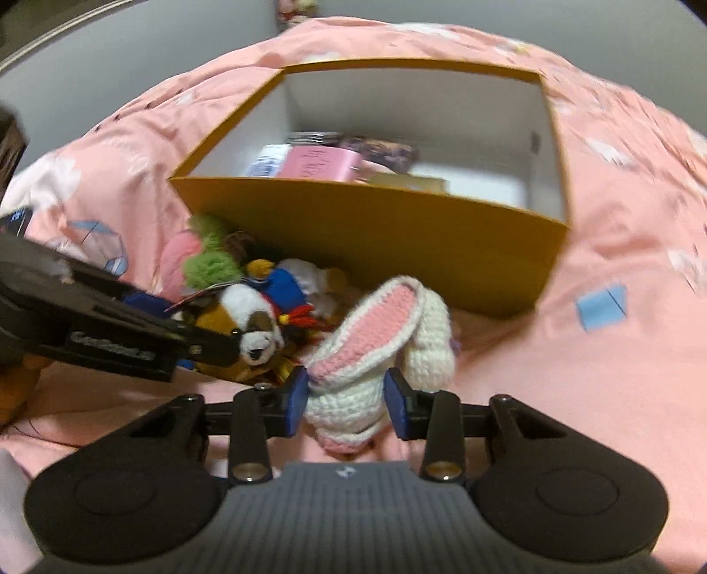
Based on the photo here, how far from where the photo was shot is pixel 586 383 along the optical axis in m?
0.127

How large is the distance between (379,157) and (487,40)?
0.988m

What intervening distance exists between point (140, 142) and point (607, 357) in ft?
1.435

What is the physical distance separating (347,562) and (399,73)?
0.381 meters

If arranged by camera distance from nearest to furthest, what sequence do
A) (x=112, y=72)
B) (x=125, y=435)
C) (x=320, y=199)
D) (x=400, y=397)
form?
(x=125, y=435) < (x=400, y=397) < (x=320, y=199) < (x=112, y=72)

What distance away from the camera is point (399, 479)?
0.176ft

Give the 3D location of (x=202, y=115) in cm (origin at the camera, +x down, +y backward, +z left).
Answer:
(-22.1, -33.4, 17.8)

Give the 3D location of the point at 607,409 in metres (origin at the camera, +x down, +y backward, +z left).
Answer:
(0.049, -0.106, -0.113)

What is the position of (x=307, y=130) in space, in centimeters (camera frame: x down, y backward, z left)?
(-22.4, -40.5, 5.4)

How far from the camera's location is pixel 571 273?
0.712 feet

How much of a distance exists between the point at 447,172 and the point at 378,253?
17.3 cm

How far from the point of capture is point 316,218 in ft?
0.716

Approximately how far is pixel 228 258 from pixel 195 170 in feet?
0.311

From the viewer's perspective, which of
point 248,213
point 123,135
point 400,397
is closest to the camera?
point 400,397

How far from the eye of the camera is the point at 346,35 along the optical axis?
1.690 feet

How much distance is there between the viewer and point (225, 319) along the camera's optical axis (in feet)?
0.652

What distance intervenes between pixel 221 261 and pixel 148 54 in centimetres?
158.5

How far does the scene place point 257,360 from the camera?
0.195 meters

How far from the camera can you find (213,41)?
1319mm

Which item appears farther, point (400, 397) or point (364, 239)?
point (364, 239)

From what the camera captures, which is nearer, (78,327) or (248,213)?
(78,327)

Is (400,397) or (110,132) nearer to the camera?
(400,397)

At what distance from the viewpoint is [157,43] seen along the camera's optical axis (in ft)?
3.374
